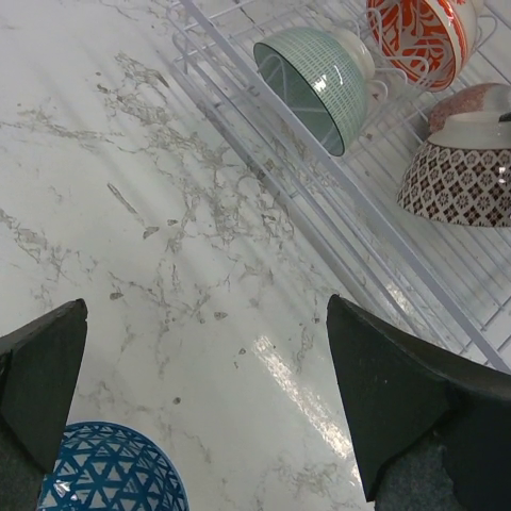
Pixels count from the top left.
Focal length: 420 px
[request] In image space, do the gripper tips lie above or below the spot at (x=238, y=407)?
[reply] In the photo, the gripper tips are above the spot at (x=238, y=407).
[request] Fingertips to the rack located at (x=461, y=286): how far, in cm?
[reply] About 33.8 centimeters straight-line.
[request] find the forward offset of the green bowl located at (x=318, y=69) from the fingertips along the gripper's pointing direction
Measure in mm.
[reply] It's 200 millimeters.
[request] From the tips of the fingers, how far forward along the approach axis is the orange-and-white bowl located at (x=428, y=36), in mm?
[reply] 338 millimeters in the pointing direction.
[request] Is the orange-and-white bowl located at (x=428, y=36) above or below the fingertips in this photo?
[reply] In the photo, the orange-and-white bowl located at (x=428, y=36) is above the fingertips.
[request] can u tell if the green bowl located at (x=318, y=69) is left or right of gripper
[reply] I'd say right.
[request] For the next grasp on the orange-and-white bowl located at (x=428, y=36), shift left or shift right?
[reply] Confirmed: right.
